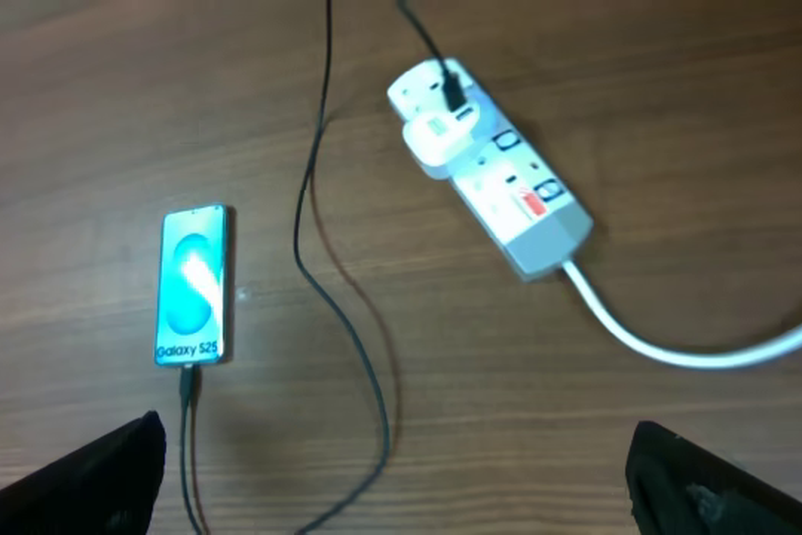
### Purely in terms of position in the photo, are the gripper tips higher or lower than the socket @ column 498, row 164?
Lower.

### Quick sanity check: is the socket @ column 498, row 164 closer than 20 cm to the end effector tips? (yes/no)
No.

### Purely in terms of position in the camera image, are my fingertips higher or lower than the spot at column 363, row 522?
Higher.

